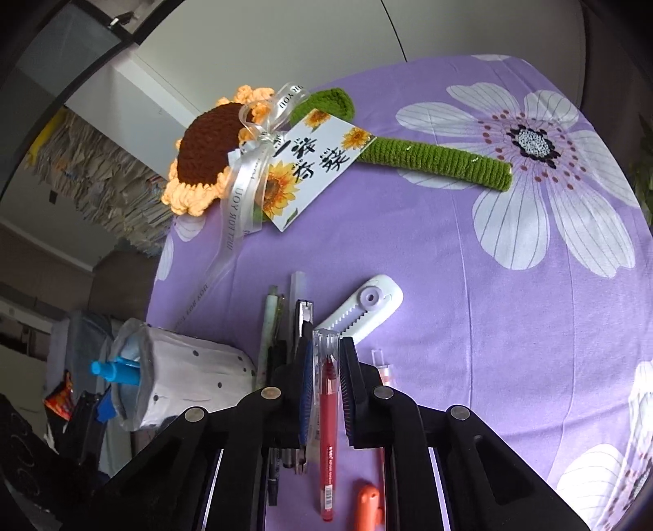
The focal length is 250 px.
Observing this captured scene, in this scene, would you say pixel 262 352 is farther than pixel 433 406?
Yes

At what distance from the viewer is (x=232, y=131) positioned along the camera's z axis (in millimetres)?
240

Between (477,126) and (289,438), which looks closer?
(289,438)

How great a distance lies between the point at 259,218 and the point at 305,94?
0.489 ft

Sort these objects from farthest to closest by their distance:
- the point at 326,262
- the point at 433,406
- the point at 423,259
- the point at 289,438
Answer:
1. the point at 326,262
2. the point at 423,259
3. the point at 433,406
4. the point at 289,438

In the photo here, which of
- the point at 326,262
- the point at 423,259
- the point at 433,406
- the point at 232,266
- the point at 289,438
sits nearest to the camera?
the point at 289,438

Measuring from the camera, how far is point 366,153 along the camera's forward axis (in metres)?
0.18

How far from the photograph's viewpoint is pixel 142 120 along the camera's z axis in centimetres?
42.6

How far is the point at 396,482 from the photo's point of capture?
0.139 ft

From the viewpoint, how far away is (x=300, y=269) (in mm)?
199

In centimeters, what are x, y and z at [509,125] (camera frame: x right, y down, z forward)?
(17.0, -14.2, 15.2)

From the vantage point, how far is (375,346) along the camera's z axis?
0.15 metres

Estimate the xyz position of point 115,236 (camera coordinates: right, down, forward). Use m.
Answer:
(-1.320, -0.273, 1.166)

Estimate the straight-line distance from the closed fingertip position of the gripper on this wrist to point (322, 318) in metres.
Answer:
0.05

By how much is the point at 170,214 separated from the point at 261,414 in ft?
3.93

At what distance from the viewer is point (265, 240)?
0.746ft

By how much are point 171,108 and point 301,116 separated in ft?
1.60

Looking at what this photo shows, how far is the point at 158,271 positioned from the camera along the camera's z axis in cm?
31.5

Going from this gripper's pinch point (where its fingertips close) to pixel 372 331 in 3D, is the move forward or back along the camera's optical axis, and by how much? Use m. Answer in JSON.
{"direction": "forward", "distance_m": 0.028}

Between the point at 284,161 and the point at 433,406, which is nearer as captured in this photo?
the point at 433,406

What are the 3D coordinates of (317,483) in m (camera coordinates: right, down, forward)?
(-0.005, 0.142, 0.133)

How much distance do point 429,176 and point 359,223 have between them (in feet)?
0.23

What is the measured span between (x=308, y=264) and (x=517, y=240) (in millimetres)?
157

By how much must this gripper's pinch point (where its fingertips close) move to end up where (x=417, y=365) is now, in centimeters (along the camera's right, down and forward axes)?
(5.4, 1.5, 0.8)

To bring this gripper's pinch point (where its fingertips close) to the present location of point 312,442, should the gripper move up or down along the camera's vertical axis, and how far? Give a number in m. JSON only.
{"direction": "down", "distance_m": 0.068}

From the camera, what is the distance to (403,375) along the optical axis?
13.9cm

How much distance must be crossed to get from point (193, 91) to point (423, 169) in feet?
2.05
